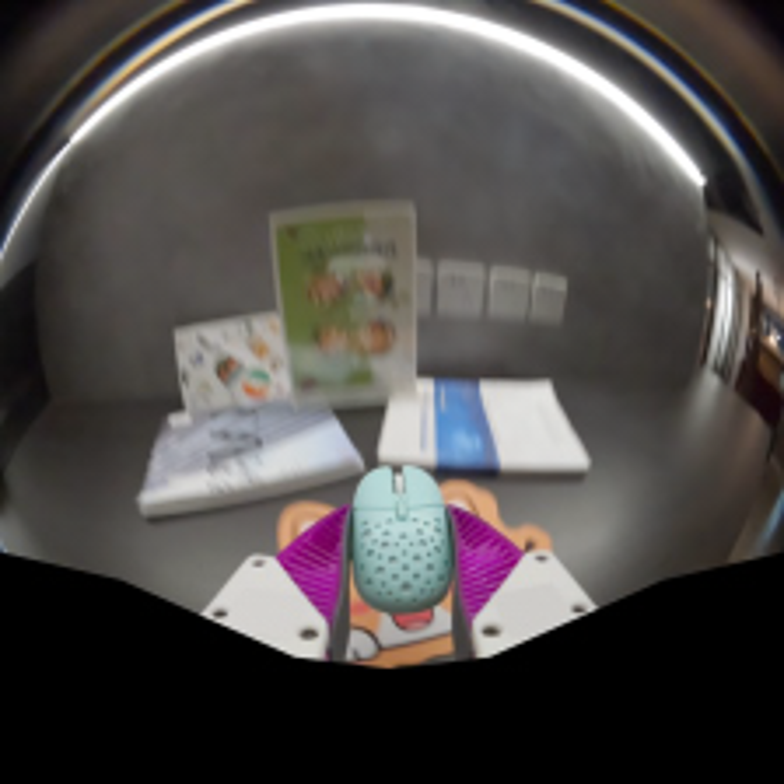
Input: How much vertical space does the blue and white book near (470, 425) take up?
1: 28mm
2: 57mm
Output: 1
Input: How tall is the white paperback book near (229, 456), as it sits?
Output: 19mm
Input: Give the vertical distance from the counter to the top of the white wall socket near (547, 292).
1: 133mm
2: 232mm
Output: 2
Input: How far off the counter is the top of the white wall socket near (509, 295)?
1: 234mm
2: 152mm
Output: 1
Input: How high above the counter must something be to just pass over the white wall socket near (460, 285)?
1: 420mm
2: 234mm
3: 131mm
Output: 2
